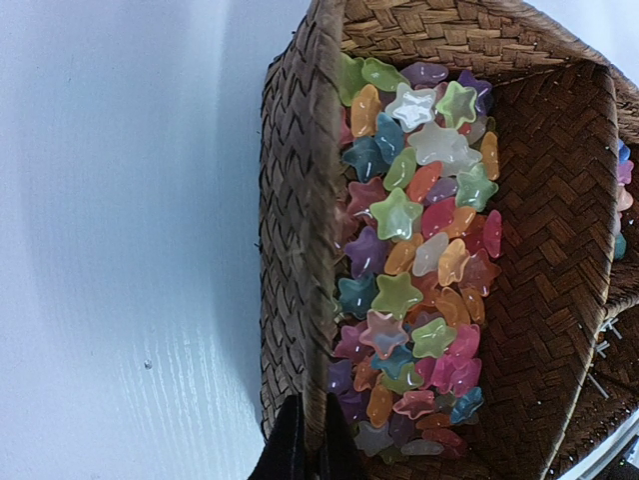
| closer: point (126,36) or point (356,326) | Point (126,36) |
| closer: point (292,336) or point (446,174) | Point (292,336) |
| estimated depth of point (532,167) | 11.9 cm |
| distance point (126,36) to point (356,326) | 15.4 cm |
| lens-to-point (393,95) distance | 12.5 cm |
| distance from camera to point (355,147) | 13.2 cm |
